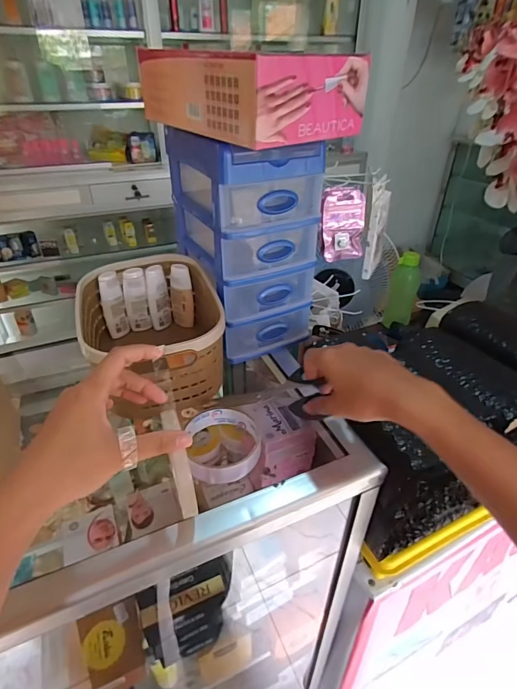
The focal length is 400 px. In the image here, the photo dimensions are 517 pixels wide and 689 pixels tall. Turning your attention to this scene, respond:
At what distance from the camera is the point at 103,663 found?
43.5 cm

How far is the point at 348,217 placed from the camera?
55.9 centimetres

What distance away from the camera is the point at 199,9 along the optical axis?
1545 mm

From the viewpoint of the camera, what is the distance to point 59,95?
5.002 ft

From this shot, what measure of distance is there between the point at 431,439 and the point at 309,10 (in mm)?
2120

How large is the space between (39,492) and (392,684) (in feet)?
3.896

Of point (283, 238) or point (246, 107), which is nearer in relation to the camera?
point (246, 107)

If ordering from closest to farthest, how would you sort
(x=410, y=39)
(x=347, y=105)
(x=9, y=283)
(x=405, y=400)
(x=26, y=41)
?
(x=405, y=400)
(x=347, y=105)
(x=26, y=41)
(x=9, y=283)
(x=410, y=39)

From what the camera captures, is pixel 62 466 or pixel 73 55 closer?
pixel 62 466

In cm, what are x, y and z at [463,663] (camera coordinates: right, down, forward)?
(49.4, 76.8, 96.1)

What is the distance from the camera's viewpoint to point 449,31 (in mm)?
1991

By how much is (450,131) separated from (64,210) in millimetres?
2159

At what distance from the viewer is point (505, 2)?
1929 millimetres

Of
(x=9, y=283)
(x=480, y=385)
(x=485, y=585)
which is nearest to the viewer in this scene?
(x=480, y=385)

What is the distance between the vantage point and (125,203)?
1597mm

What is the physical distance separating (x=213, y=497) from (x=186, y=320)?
10.32 inches

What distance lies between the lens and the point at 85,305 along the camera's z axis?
0.509 metres

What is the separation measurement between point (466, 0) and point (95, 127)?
1.820 meters

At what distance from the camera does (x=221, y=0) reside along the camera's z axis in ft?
5.020

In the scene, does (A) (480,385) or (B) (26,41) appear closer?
(A) (480,385)

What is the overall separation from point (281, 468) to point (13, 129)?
72.65 inches

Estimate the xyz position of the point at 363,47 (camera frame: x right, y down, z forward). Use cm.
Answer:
(46.8, -132.5, 177.9)

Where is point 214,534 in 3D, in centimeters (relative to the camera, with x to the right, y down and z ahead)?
(-3.9, 16.7, 35.2)
